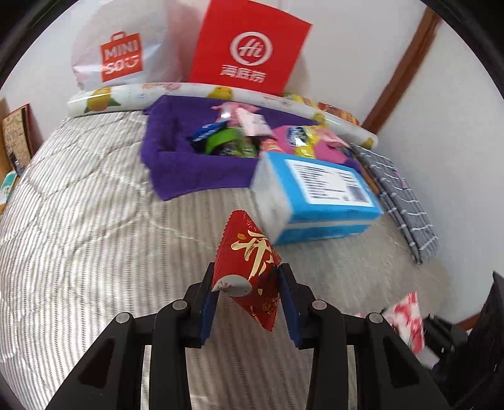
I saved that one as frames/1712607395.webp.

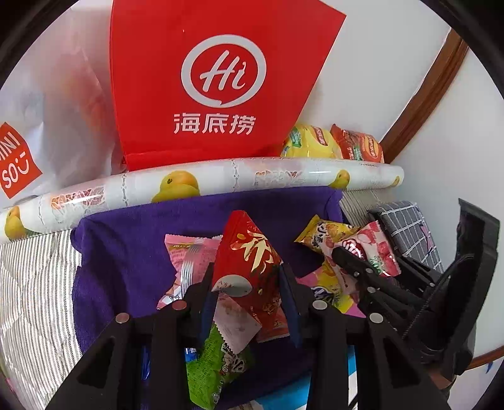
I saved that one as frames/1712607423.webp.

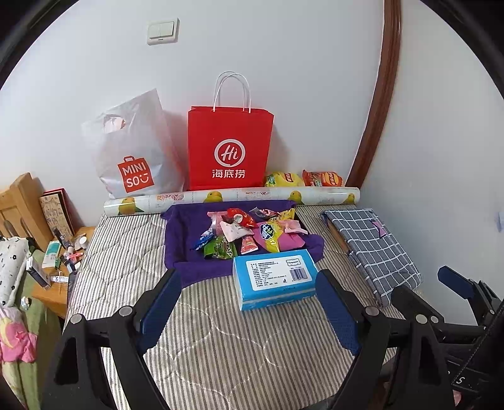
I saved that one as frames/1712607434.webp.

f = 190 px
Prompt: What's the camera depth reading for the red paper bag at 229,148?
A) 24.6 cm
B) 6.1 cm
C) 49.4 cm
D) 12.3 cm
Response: C) 49.4 cm

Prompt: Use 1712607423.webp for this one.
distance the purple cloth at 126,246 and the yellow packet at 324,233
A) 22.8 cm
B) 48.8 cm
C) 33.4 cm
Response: A) 22.8 cm

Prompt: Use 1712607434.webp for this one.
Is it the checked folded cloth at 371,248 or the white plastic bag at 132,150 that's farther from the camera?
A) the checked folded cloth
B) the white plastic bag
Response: A) the checked folded cloth

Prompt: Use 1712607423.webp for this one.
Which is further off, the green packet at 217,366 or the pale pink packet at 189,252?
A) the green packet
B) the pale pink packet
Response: B) the pale pink packet

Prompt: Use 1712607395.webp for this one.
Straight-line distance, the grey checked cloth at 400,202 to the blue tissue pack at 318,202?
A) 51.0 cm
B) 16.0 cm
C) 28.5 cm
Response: C) 28.5 cm

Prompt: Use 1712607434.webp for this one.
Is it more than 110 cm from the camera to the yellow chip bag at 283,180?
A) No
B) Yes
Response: A) No

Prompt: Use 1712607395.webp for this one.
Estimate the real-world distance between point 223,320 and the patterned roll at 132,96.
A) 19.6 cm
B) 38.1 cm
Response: B) 38.1 cm

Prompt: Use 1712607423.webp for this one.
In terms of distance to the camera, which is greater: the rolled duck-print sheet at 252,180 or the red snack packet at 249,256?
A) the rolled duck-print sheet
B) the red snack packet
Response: A) the rolled duck-print sheet

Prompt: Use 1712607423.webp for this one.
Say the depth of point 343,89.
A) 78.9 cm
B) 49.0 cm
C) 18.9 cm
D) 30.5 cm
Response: D) 30.5 cm

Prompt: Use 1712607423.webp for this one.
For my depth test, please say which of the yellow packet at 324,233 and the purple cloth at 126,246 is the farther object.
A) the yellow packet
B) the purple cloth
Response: A) the yellow packet

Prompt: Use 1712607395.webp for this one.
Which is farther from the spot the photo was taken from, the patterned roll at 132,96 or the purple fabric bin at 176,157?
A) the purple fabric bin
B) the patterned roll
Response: B) the patterned roll

